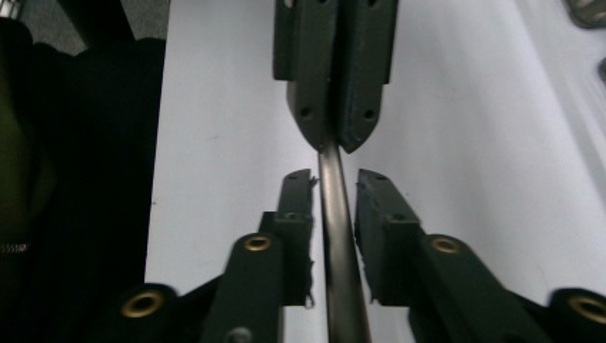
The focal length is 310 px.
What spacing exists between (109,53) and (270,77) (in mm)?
199

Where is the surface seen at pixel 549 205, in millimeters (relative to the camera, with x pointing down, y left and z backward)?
(18, -129, -161)

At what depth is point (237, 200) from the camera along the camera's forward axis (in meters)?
0.16

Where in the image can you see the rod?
(342, 250)

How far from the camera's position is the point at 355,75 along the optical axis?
91 millimetres

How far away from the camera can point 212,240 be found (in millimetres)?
151

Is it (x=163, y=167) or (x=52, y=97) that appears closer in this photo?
(x=163, y=167)

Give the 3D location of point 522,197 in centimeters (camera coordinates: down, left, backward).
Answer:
(1.4, -11.6, -16.3)

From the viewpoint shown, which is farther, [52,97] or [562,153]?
[52,97]

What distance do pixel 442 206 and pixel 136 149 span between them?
0.23 meters

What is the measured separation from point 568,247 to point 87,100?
0.34m

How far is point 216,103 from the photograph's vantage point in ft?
0.59

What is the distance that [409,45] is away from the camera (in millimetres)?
198

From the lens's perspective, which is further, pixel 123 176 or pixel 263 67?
pixel 123 176

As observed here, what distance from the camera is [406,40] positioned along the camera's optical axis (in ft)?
0.66

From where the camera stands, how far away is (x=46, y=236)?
0.641 feet

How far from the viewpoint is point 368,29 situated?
0.09 m

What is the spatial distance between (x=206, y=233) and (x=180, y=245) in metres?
0.01
